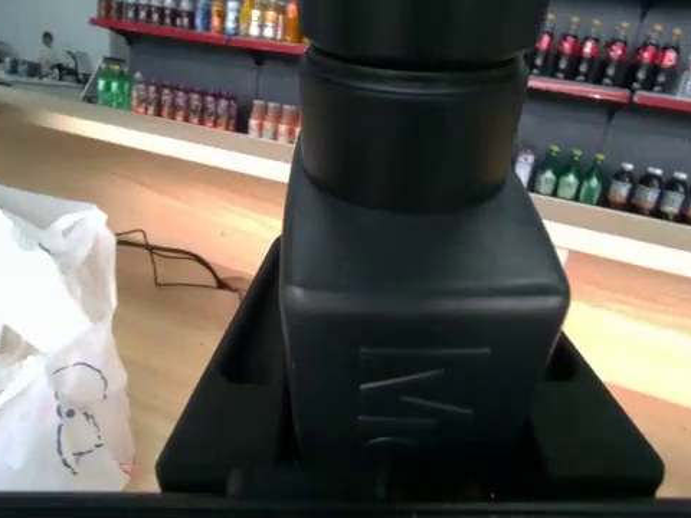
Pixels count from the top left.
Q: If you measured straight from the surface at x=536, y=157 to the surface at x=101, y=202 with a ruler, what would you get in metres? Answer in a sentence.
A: The actual distance between the surface at x=536, y=157 and the surface at x=101, y=202 is close to 1.687 metres.
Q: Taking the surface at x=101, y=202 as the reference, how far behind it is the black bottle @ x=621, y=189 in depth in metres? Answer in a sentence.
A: Subtracting the depth of the surface at x=101, y=202 from that of the black bottle @ x=621, y=189 gives 0.950 metres.
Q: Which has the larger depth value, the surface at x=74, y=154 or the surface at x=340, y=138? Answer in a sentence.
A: Of the surface at x=74, y=154 and the surface at x=340, y=138, the one farther from the camera is the surface at x=74, y=154.
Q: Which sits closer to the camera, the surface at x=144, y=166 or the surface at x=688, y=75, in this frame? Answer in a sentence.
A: Of the two, the surface at x=144, y=166 and the surface at x=688, y=75, the one nearest the camera is the surface at x=144, y=166.
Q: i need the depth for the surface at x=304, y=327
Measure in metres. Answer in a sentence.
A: The distance from the camera to the surface at x=304, y=327 is 0.060 metres.
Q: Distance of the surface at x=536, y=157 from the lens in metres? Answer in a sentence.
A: The surface at x=536, y=157 sits 1.882 metres from the camera.
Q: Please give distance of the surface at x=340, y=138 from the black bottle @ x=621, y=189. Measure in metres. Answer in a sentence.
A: The distance from the surface at x=340, y=138 to the black bottle @ x=621, y=189 is 1.819 metres.
